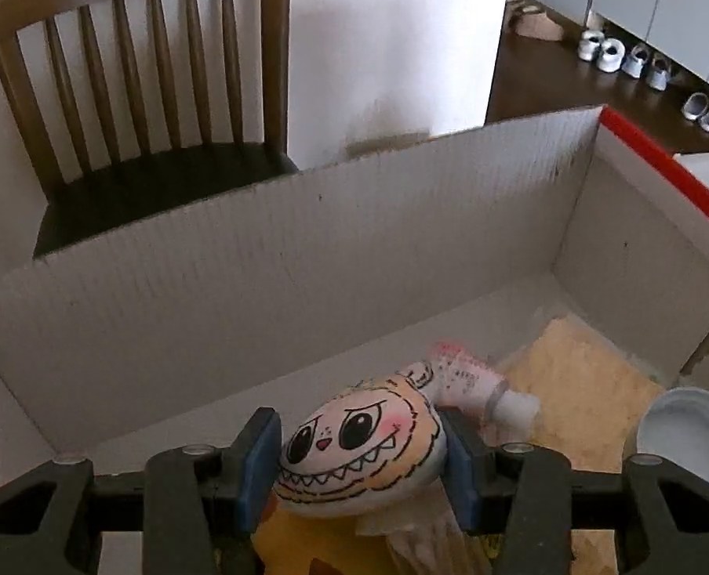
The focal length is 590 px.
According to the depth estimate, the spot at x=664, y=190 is 221 mm from the camera.
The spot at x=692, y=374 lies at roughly 236 mm from the camera.
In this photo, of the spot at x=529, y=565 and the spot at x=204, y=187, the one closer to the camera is the spot at x=529, y=565.
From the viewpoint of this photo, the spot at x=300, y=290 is 228 mm away.
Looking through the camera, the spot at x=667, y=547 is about 62 mm away.
